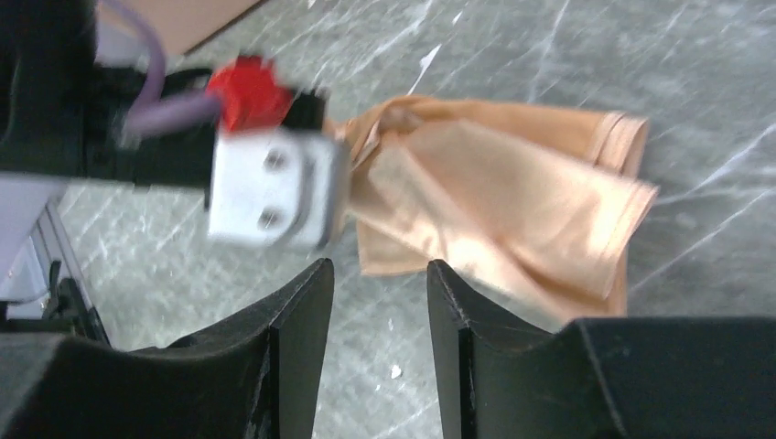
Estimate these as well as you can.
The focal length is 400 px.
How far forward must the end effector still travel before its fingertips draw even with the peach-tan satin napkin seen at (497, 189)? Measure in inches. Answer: 2.9
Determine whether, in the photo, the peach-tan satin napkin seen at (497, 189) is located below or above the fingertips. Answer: above
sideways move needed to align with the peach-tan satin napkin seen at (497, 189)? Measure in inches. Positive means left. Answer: -2.5
